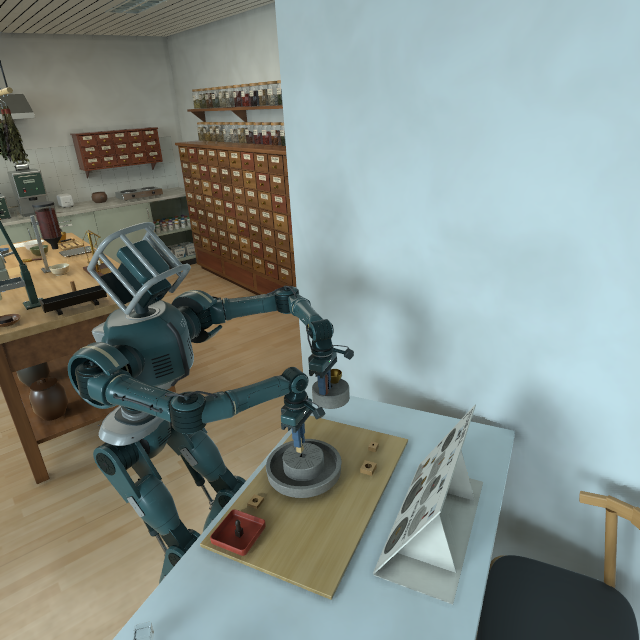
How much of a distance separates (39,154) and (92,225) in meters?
0.923

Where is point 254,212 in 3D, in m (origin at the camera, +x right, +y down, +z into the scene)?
(-0.601, -0.986, 4.530)

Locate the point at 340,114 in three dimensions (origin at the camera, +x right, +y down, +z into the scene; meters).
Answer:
(0.079, -0.790, 1.898)

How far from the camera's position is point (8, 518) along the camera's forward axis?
8.024 feet

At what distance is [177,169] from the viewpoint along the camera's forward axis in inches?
243.10

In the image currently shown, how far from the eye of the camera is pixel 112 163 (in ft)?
17.976

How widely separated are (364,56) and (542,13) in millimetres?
650

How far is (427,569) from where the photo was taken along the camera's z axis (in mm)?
1200

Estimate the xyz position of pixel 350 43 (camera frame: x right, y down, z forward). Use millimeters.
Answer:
(108, -982, 1753)

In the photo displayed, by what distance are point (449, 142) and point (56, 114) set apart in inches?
201.21

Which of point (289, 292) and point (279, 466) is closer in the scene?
point (279, 466)

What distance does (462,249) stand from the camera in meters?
1.634

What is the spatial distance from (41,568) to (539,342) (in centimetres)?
225.0

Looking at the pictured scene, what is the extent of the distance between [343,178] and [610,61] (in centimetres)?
102.5

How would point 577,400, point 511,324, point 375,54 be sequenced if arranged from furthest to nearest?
1. point 375,54
2. point 511,324
3. point 577,400

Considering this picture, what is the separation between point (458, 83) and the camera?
1469 mm

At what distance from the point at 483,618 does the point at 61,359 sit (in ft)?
10.415

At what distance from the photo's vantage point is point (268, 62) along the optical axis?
4313mm

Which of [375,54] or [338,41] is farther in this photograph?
[338,41]

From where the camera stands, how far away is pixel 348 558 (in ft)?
4.034

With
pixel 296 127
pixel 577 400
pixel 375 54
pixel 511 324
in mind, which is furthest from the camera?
pixel 296 127

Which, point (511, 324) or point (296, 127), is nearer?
point (511, 324)

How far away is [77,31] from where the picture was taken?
4.935 m
